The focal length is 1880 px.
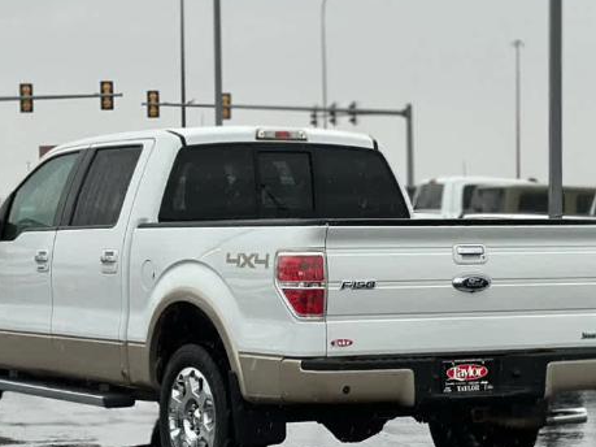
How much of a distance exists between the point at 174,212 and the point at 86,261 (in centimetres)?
82

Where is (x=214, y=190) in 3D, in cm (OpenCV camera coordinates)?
(-51, -20, 1151)

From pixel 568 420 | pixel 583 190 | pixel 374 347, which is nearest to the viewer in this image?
pixel 374 347

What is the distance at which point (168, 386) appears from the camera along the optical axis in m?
10.8

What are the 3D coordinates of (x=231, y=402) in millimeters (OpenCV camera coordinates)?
(-363, 977, 10272)

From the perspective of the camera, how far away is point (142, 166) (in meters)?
11.5

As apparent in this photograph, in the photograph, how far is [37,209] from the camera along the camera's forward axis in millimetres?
12768

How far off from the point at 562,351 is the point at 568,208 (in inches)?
943

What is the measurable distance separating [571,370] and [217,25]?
33.6m

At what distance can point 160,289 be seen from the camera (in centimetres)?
1079

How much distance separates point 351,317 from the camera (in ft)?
32.3

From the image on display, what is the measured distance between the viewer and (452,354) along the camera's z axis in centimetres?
1014

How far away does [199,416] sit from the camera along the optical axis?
34.8 ft

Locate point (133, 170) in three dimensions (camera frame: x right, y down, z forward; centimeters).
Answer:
(-102, -32, 1162)

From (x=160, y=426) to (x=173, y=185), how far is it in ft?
4.85

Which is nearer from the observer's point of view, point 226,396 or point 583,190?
point 226,396

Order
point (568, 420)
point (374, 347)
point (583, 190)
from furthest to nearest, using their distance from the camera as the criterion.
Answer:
point (583, 190) → point (568, 420) → point (374, 347)

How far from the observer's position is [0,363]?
1294cm

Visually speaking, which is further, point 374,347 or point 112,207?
point 112,207

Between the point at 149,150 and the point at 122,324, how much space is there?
1.08 metres

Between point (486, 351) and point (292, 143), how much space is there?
2.27 metres

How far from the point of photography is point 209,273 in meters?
10.4
